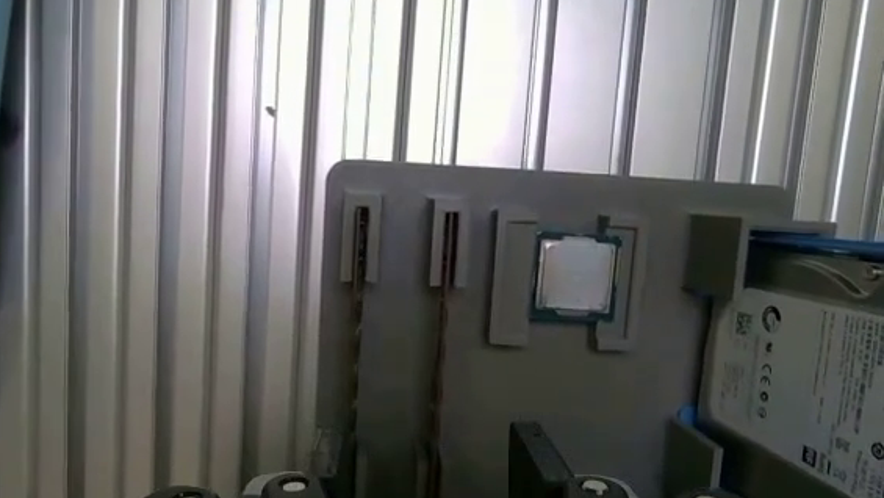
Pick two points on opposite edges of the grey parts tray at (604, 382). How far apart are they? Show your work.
Physical size ≈ 17.1 cm
Edge pixels: (319, 372), (694, 396)
Size in the image = √((694 - 319)² + (396 - 372)²) = 376 px
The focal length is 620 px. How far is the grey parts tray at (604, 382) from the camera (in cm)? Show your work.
Distance = focal length · physical size / size in the image = 620 · 17.1 / 376 = 28.2 cm
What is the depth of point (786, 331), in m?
0.22
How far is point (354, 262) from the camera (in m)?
0.25
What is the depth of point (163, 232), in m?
0.27
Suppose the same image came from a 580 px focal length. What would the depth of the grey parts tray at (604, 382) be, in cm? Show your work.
Distance = focal length · physical size / size in the image = 580 · 17.1 / 376 = 26.4 cm
